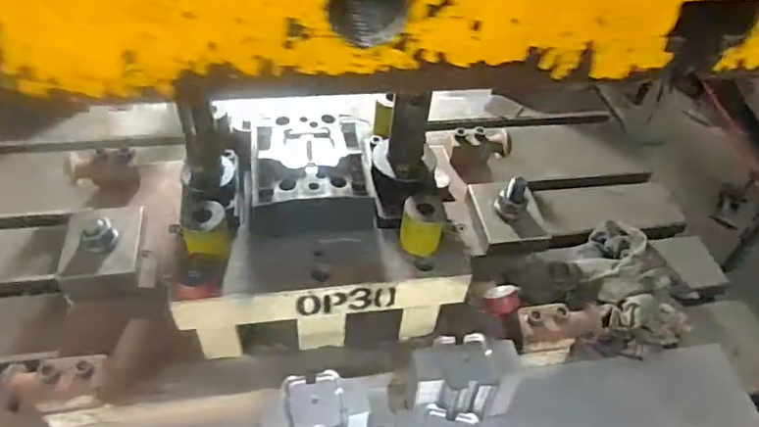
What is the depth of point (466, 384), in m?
0.543
